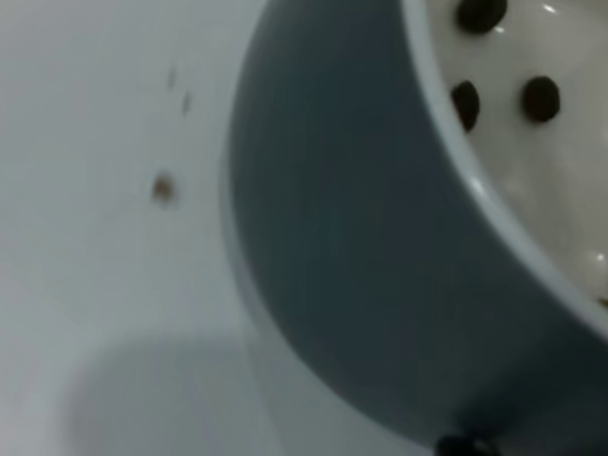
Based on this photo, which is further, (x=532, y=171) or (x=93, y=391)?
(x=532, y=171)

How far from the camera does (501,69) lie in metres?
0.18

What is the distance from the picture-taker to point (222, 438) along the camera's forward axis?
0.16 meters

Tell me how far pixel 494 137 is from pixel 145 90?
64 millimetres

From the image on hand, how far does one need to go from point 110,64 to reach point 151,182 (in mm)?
22

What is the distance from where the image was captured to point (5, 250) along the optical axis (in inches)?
6.10

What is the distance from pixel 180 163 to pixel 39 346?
0.128 ft

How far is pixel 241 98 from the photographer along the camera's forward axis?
0.16m

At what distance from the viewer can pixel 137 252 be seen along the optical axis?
15.9cm

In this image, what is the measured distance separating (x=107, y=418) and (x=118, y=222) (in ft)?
0.11

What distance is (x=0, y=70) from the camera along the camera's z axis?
0.16 m

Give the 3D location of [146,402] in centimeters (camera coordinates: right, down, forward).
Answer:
(-2.6, 2.9, 15.6)

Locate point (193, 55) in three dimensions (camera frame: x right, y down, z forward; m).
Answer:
(-0.020, -0.031, 0.166)

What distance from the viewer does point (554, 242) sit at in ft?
0.57

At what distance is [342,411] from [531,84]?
7.1 centimetres

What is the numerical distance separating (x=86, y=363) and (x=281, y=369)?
0.108ft

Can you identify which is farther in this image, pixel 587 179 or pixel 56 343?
pixel 587 179

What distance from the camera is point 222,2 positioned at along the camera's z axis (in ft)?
0.55

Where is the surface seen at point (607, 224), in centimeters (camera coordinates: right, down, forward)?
(5.6, -0.1, 17.8)

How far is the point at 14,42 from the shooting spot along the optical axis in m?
0.16

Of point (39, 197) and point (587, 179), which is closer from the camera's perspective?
point (39, 197)
